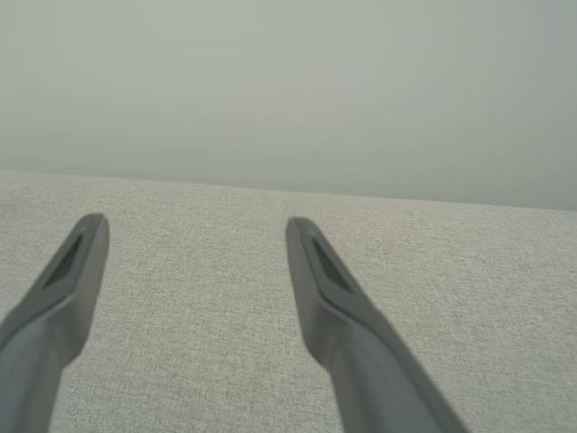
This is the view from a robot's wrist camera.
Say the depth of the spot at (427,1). 21.5 inches.
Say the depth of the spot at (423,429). 2.7 inches.
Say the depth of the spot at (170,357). 10.9 inches.
